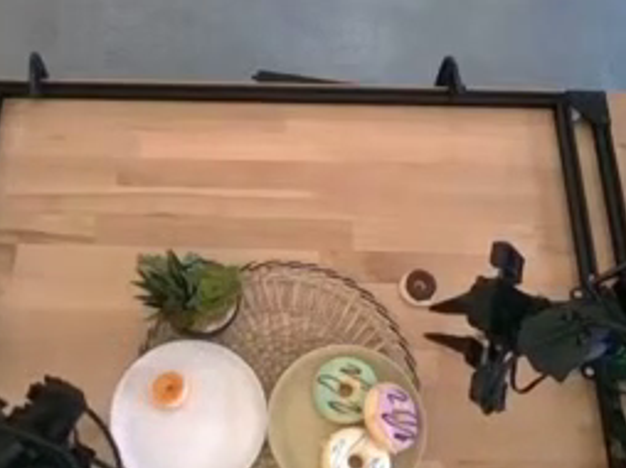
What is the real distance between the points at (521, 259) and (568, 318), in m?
0.167
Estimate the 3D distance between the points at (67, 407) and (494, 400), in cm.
45.2
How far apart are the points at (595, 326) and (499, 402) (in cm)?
15.8
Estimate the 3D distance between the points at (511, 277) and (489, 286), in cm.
8.5
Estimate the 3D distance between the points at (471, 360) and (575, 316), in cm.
15.6
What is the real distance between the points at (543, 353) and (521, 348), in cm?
9.7
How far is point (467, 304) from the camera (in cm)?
88.6
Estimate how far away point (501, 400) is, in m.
0.823
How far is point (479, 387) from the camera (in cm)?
81.3
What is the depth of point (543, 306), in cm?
81.2
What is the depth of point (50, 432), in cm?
83.6
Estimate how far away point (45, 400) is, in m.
0.851
